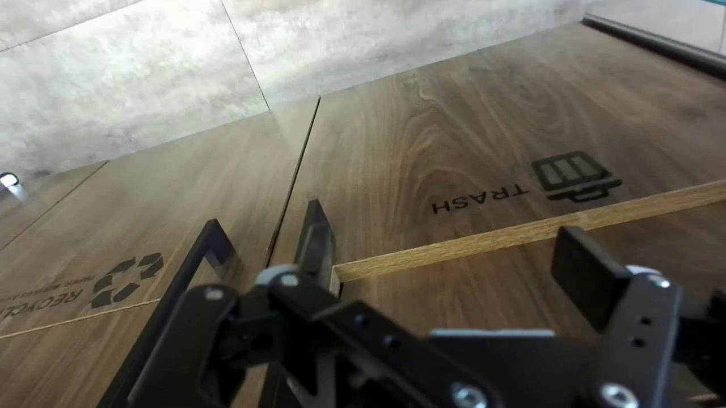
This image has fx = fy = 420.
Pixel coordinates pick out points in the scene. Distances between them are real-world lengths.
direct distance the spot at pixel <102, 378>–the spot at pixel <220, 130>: 55.6 cm
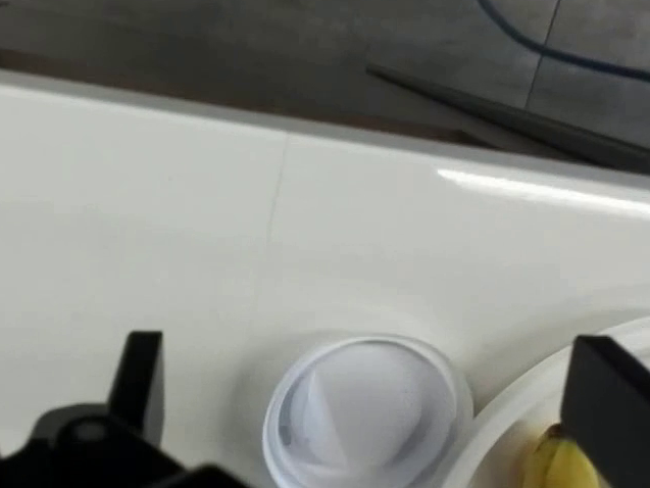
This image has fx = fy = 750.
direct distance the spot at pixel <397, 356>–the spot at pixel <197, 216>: 10.1 cm
